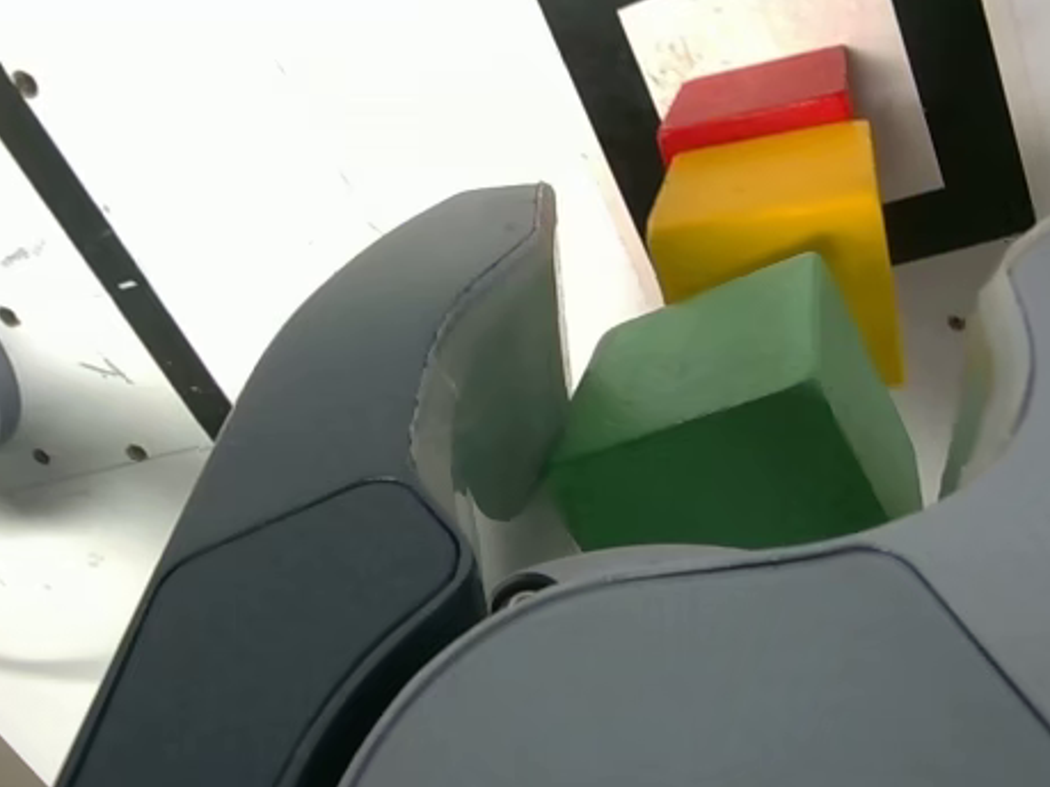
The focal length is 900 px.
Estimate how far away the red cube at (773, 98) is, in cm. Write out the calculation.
Physical size ≈ 4.0 cm
Opposite edges: (661, 125), (850, 80)
Size in pixels = sqrt((850 - 661)^2 + (125 - 80)^2) = 194 px
Depth = focal length * physical size / size in pixels = 900 * 4.0 / 194 = 18.6 cm
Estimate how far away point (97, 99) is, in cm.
27.6
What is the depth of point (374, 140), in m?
0.258
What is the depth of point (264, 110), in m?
0.263
